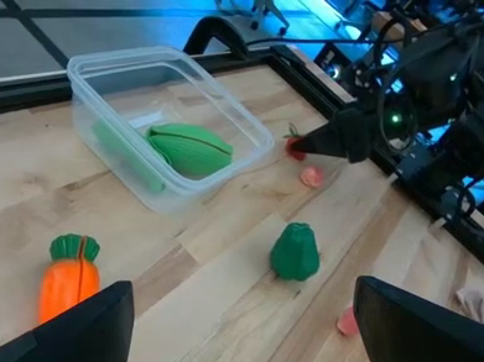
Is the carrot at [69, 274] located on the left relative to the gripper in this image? yes
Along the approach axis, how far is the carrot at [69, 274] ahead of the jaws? 0.140m or so.
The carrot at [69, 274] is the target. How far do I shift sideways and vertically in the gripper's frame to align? You'd move 0.100m left and 0.064m down.
